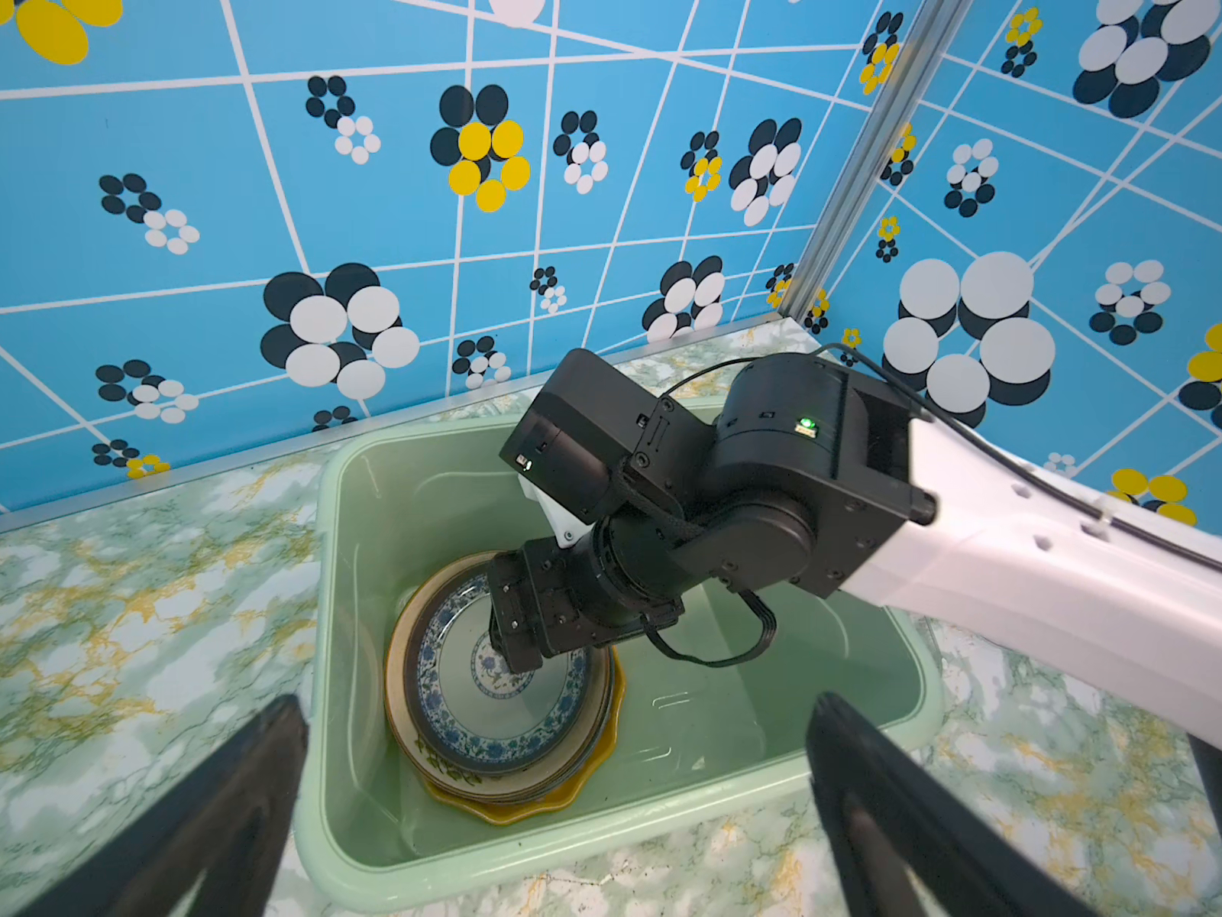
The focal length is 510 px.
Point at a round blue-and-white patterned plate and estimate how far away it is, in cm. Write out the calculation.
Position in the image: (493, 717)
Endpoints: (416, 624), (559, 740)
Size in pixels = sqrt((559 - 416)^2 + (740 - 624)^2) = 184 px
Physical size ≈ 14.5 cm
Depth = focal length * physical size / size in pixels = 510 * 14.5 / 184 = 40.2 cm
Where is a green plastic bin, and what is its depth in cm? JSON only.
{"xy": [422, 501], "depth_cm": 41.6}
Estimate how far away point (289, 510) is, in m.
0.545
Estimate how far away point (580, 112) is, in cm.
54.0
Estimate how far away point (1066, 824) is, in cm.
43.4
